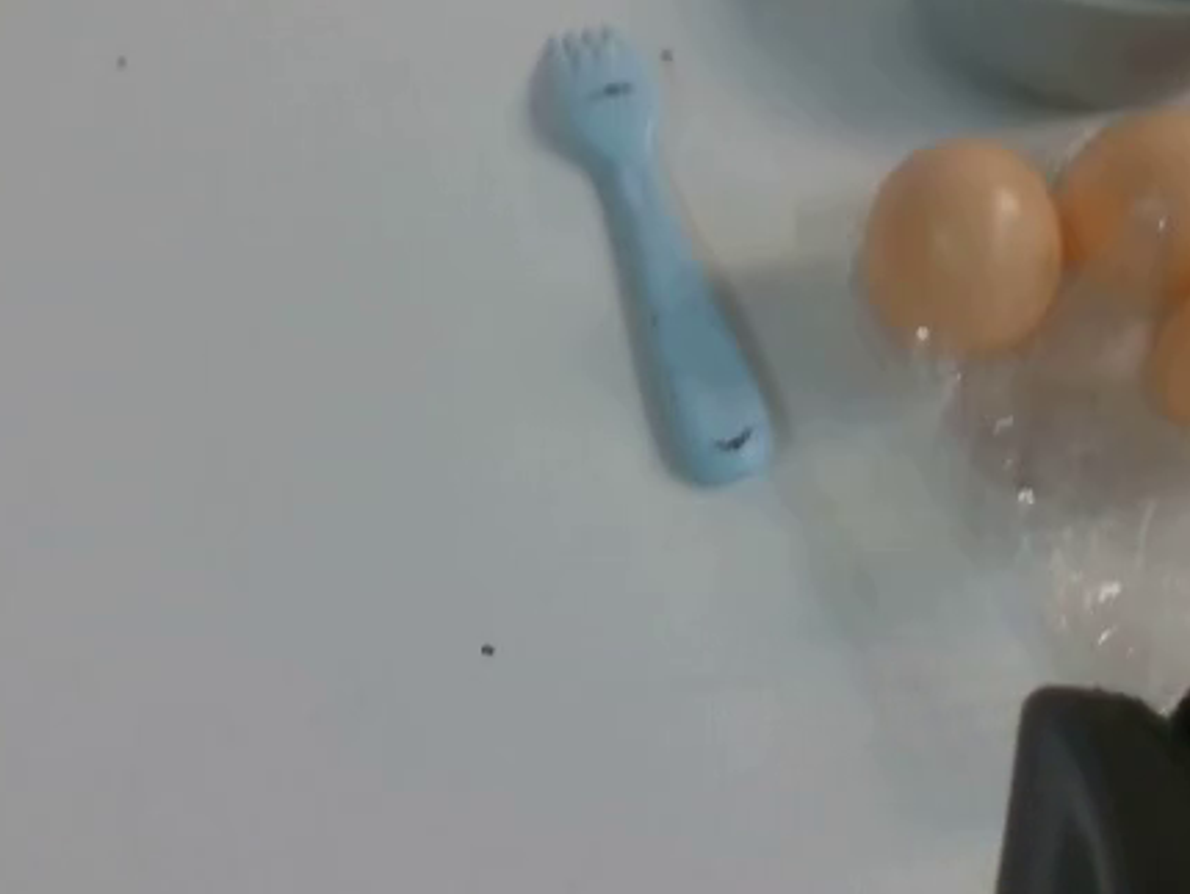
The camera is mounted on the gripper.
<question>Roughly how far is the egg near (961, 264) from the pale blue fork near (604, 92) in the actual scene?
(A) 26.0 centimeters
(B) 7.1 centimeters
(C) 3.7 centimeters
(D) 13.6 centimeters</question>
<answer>D</answer>
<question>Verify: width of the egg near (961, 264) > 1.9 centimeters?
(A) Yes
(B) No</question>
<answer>A</answer>
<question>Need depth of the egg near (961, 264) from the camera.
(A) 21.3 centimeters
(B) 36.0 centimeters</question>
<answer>B</answer>
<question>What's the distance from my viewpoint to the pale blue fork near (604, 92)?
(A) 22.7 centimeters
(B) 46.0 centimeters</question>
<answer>B</answer>
